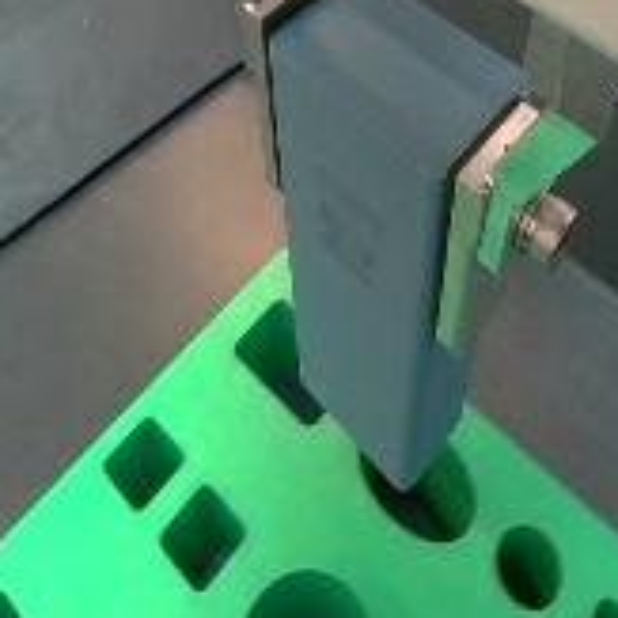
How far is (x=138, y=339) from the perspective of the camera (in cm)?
35.3

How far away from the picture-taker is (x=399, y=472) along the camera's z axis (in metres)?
0.178

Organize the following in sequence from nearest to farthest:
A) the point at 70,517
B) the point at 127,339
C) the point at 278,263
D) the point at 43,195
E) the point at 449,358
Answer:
the point at 449,358, the point at 70,517, the point at 278,263, the point at 127,339, the point at 43,195

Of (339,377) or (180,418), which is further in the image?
(180,418)

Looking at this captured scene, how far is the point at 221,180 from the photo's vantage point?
41.8 centimetres

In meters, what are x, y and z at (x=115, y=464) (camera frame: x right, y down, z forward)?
(-0.085, 0.052, 0.263)

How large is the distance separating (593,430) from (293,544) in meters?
0.177

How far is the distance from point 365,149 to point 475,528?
15.6 cm

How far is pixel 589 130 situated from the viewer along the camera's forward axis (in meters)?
0.095

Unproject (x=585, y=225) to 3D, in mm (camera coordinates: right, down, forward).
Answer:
(167, -38, 349)

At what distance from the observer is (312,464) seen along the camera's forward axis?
0.251 m

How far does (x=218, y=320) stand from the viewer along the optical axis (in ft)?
0.962

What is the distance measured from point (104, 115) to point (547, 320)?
315mm

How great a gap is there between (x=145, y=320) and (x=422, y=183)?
27.6 centimetres

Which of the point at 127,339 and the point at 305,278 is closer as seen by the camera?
the point at 305,278

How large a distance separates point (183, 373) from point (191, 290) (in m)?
0.097

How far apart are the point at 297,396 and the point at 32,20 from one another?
0.268m

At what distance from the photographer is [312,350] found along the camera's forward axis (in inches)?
7.21

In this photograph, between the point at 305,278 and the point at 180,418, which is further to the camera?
the point at 180,418

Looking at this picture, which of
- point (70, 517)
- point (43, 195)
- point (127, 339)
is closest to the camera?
point (70, 517)

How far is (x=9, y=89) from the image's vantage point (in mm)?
403

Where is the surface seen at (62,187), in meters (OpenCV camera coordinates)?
(-0.165, -0.061, 0.411)

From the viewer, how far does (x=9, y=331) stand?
360mm
